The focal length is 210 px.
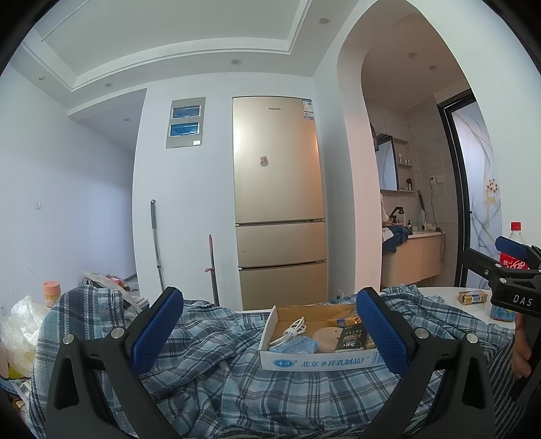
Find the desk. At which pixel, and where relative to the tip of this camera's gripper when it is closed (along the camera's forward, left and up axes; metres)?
(440,291), offset (0.333, -0.529, -0.164)

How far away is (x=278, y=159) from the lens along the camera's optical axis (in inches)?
45.89

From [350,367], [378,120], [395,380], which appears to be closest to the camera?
[395,380]

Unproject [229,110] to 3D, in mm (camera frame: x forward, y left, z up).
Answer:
(1617, 362, 1042)

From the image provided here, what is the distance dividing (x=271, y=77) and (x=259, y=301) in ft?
6.559

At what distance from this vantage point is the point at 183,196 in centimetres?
157.9

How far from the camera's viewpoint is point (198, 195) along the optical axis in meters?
1.595

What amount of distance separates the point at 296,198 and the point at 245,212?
0.301 meters

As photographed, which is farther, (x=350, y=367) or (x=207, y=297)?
(x=207, y=297)

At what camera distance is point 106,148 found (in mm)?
2384

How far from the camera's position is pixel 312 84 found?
68.19 inches

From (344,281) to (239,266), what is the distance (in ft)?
2.739

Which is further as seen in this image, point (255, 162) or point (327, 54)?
point (327, 54)

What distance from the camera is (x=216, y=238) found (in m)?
1.620

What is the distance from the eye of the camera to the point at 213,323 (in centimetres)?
39.8

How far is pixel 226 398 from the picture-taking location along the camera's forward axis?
18.9cm

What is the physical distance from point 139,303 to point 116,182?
3.341 metres

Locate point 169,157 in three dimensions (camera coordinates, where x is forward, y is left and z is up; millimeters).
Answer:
(1552, 856, 603)
